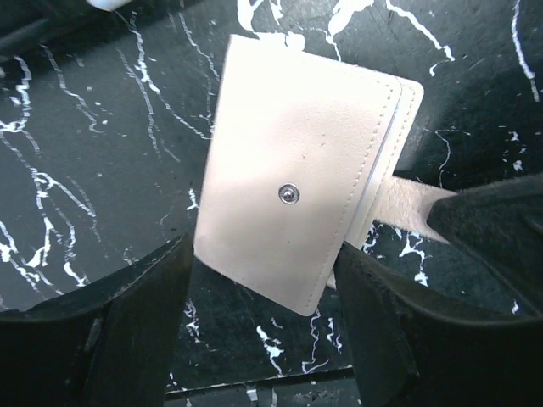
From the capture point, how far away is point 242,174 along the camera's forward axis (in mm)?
139

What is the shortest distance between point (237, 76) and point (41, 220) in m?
0.153

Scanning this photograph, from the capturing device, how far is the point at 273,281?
14.9 cm

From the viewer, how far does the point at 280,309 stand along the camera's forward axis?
0.196 metres

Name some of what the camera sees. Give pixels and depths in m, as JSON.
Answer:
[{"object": "card holder", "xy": [297, 170], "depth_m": 0.128}, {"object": "snap stud", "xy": [290, 194], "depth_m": 0.133}]

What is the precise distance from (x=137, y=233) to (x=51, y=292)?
8.7cm

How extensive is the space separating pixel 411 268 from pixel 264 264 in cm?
8.1

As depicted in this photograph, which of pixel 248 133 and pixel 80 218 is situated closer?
pixel 248 133

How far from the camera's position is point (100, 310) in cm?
7.1

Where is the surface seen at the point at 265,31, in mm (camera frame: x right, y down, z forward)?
(0, -73, 139)

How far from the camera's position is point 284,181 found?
0.132 meters

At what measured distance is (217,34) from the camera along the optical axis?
0.468ft

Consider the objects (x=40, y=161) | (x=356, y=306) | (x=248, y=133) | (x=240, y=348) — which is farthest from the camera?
(x=240, y=348)

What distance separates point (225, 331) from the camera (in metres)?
0.210

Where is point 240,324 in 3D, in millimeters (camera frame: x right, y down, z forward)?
(-16, 74, 206)

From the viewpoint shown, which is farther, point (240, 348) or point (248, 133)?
point (240, 348)

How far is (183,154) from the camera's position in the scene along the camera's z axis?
16.7cm

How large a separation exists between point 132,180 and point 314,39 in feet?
0.372
